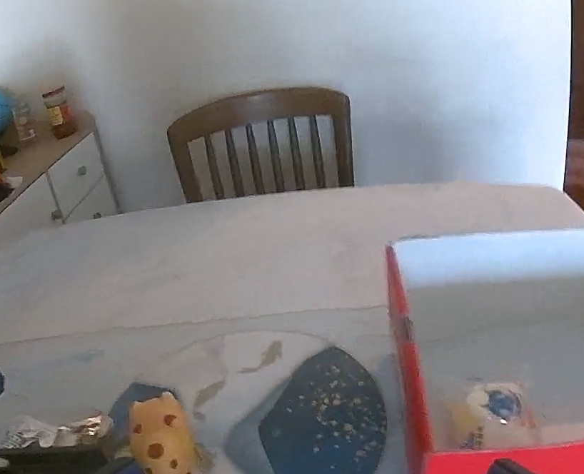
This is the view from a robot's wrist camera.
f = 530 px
**Question:** So how far away from us is the spot at pixel (291, 181) in this picture? A rough figure will do.
**Answer:** 1.4 m

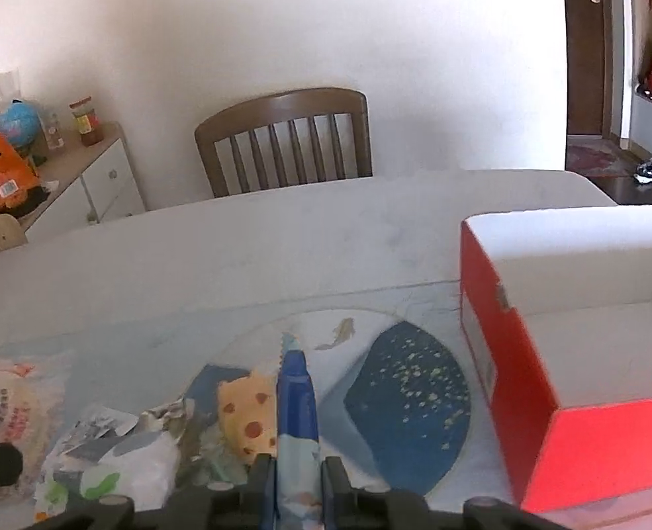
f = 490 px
**Question:** So how far away from us is the spot at pixel (355, 82) in this picture? A rough figure will do.
**Answer:** 1.3 m

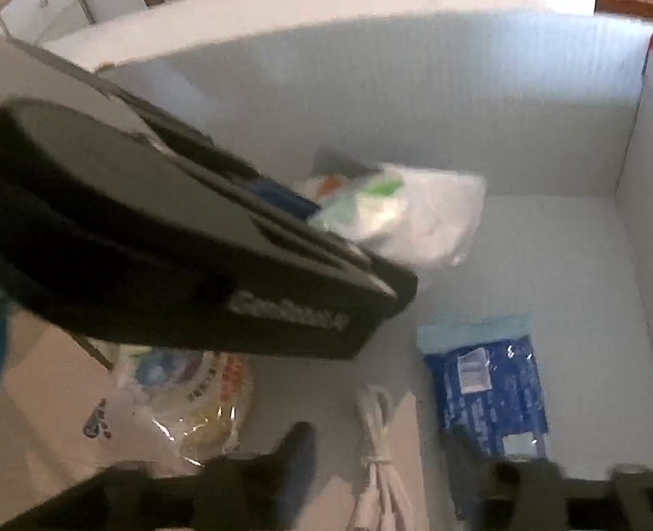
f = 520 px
**Question:** So how far away from us is the spot at pixel (441, 257) in this picture? A rough figure will do.
**Answer:** 0.2 m

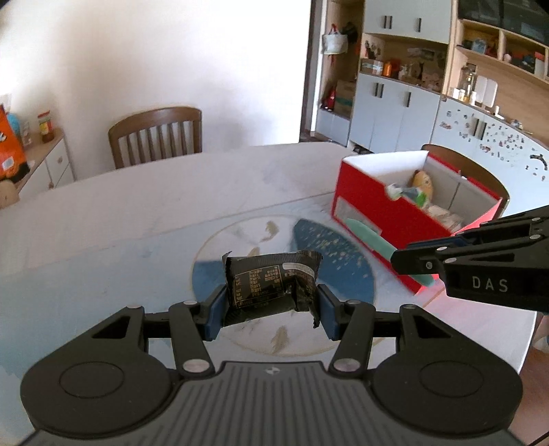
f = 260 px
**Question:** So how far away from us is the spot at pixel (158, 178) in this picture? A rough figure will do.
**Answer:** 0.5 m

